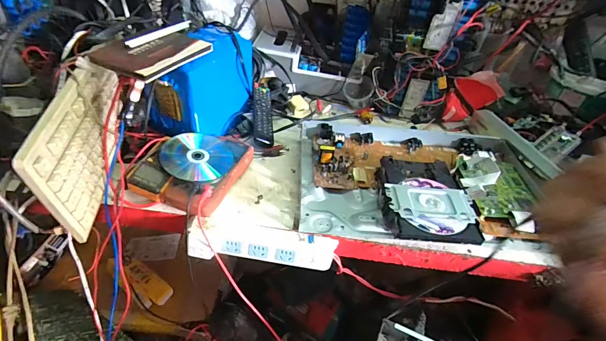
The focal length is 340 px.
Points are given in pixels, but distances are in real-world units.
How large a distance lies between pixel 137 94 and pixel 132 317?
1.459 ft

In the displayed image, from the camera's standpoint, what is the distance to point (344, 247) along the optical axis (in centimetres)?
54.0

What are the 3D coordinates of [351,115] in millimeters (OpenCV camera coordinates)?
(112, -127, 782)

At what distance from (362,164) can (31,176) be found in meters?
0.493

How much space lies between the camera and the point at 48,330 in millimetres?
541

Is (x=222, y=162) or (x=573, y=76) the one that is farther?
(x=573, y=76)

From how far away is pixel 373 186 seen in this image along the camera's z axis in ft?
1.958

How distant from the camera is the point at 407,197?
0.536m

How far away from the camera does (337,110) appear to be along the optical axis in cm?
79.6

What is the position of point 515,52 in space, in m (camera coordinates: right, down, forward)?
(0.506, -0.282, 0.825)

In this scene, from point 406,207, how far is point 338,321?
48.1 centimetres

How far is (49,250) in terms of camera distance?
70.9 cm

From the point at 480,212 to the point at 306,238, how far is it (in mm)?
288

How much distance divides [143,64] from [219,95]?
159 millimetres

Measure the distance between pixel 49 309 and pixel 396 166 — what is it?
68.4cm

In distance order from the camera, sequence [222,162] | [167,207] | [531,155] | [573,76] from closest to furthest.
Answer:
1. [167,207]
2. [222,162]
3. [531,155]
4. [573,76]

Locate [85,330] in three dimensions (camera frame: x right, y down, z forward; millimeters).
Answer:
(-383, 280, 585)

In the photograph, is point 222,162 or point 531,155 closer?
point 222,162

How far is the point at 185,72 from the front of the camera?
0.527m

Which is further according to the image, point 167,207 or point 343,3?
point 343,3

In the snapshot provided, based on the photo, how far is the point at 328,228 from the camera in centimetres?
52.9

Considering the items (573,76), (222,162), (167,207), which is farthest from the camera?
(573,76)

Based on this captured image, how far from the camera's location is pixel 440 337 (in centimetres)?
75.5
